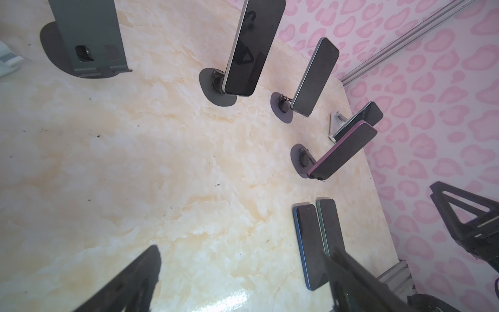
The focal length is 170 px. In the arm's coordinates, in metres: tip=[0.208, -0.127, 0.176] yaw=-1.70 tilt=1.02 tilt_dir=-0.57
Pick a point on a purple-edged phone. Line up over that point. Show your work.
Purple-edged phone: at (362, 132)
Spot straight below the gripper: (164, 247)
Offset right in the image ≈ 0.298 m
Offset up in the image ≈ 0.182 m
Image right, in the arm's axes = (cos(yaw), sin(yaw)) = (cos(-1.70), sin(-1.70)) = (-0.129, -0.992)
Image up, in the arm's axes = (-sin(yaw), cos(yaw)) = (0.992, -0.129)
Move = offset right × image right + offset up × image up = 0.298 × (-0.129, -0.992) + 0.182 × (0.992, -0.129) = (0.142, -0.319) m
Goal = tip + move = (0.208, -0.127) + (0.142, -0.319) = (0.350, -0.446) m
Distance to move = √(0.142² + (-0.319)²) = 0.349 m
Lined up before the move (within 0.02 m)? 0.349 ≥ 0.02, so no
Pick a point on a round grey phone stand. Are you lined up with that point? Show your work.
Round grey phone stand: at (210, 75)
Spot straight below the gripper: (164, 247)
Offset right in the image ≈ 0.038 m
Offset up in the image ≈ 0.293 m
Image right, in the arm's axes = (cos(yaw), sin(yaw)) = (cos(-1.70), sin(-1.70)) = (-0.129, -0.992)
Image up, in the arm's axes = (-sin(yaw), cos(yaw)) = (0.992, -0.129)
Move = offset right × image right + offset up × image up = 0.038 × (-0.129, -0.992) + 0.293 × (0.992, -0.129) = (0.286, -0.075) m
Goal = tip + move = (0.208, -0.127) + (0.286, -0.075) = (0.494, -0.202) m
Distance to move = √(0.286² + (-0.075)²) = 0.296 m
Lined up (within 0.02 m)? 0.296 ≥ 0.02, so no
